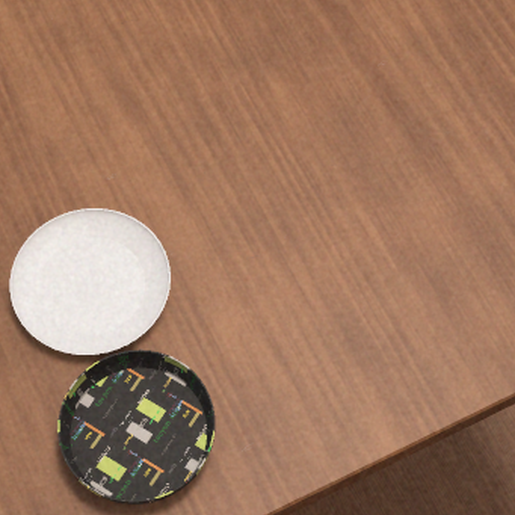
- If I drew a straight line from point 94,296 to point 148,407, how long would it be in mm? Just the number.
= 105
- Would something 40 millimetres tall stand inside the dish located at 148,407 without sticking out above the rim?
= no
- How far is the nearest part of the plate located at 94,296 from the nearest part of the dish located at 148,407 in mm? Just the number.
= 8
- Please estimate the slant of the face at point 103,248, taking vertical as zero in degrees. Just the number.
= 90
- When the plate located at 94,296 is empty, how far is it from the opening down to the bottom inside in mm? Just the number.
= 11
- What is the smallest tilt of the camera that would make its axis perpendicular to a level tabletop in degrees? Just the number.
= 25
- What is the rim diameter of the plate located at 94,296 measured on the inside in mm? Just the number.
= 128
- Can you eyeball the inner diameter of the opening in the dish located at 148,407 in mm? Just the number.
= 117
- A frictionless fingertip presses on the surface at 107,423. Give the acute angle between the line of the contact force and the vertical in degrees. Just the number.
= 0
